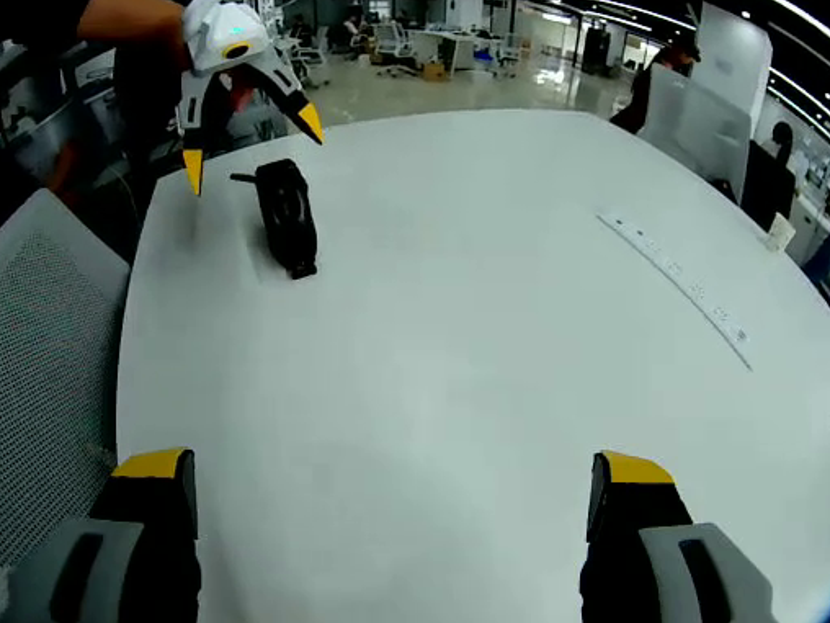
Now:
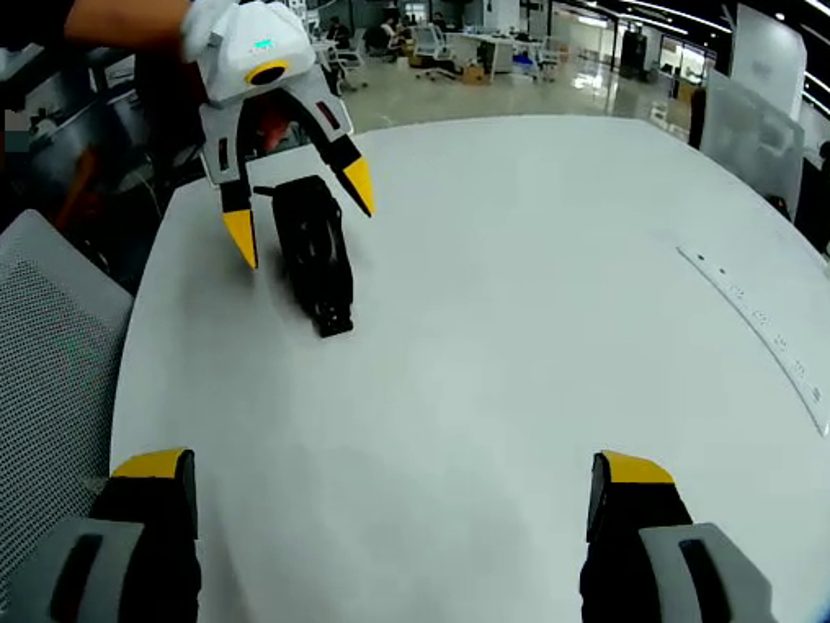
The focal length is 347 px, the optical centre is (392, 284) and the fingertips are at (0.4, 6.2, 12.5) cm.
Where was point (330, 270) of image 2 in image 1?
[300, 227]
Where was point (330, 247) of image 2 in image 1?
[300, 210]
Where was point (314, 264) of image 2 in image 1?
[288, 222]
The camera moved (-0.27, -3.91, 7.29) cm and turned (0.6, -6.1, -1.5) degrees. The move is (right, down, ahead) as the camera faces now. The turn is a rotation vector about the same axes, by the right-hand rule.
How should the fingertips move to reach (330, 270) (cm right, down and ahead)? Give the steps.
Match in image 1: (300, 227)
Lens distortion: small
Corrected for the turn = (300, 227) rotated by (-0.6, 6.1, 1.5) degrees = (340, 230)
Disparity in y = 230 - 270 = -40 px
Pixels from centre = 230 - 284 = -54 px
Depth = (focal length × move down - pixels from centre × move ahead) / disparity = (347 × (-3.91) - (-54) × 7.29) / (-40) = (-1356.77 - (-393.66)) / (-40) = -963.11 / (-40) = 24.1 cm
Right of the camera = (x - centre x) × depth / focal length = (330 - 392) × 24.1 / 347 = -4.3 cm
Down from the camera = (y - centre y) × depth / focal length = (270 - 284) × 24.1 / 347 = -1.0 cm
From the fingertips = (right, down, depth) - fingertips = (-4.3, -1.0, 24.1) - (0.4, 6.2, 12.5) = (-4.7, -7.2, 11.6) cm
Between the fingers? no
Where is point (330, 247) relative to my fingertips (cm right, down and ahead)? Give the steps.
Match in image 1: (300, 210)
Lens distortion: too large to triangulate
Depth by eye ≈ 24.6 cm
Right of the camera = (x - centre x) × depth / focal length = (330 - 392) × 24.6 / 347 = -4.4 cm
Down from the camera = (y - centre y) × depth / focal length = (247 - 284) × 24.6 / 347 = -2.6 cm
From the fingertips = (right, down, depth) - fingertips = (-4.4, -2.6, 24.6) - (0.4, 6.2, 12.5) = (-4.8, -8.8, 12.1) cm
Between the fingers? no
